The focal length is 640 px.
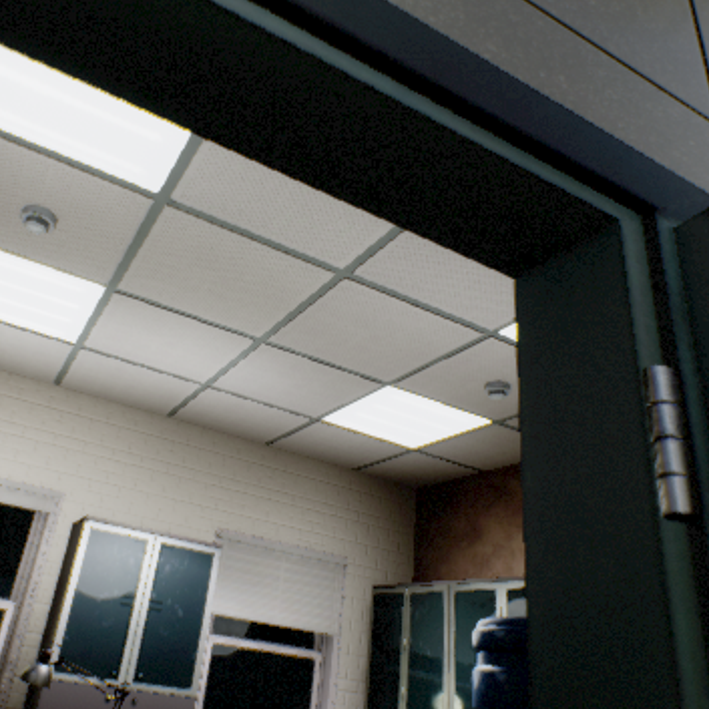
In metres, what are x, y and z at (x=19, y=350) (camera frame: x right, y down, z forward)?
(-2.55, -0.03, 4.59)

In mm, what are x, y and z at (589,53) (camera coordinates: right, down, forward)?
(380, -498, 1111)

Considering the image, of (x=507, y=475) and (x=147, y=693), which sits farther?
(x=507, y=475)

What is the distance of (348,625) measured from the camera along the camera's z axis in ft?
19.7

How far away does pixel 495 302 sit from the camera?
3520mm

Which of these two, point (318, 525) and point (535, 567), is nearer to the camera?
point (535, 567)

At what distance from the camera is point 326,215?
116 inches

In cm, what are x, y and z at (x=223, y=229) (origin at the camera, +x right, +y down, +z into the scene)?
(-65, -61, 309)

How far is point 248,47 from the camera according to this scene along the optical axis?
73 cm

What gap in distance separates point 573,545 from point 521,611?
13.7 feet

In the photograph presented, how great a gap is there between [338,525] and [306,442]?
0.96 m

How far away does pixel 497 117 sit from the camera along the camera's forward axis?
86 cm

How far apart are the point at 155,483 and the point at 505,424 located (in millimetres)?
2933

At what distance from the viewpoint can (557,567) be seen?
0.88 m

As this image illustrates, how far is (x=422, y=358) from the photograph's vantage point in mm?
4184

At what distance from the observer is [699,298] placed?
90 centimetres

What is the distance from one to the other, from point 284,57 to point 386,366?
363cm

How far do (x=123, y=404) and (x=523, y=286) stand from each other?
499cm

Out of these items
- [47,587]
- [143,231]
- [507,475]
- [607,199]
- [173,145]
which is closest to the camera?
[607,199]

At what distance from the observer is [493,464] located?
19.7 feet

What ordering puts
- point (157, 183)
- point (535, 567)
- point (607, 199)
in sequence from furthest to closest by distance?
point (157, 183) > point (607, 199) > point (535, 567)

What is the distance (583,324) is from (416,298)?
2.58 meters

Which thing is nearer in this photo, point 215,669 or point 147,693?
point 147,693
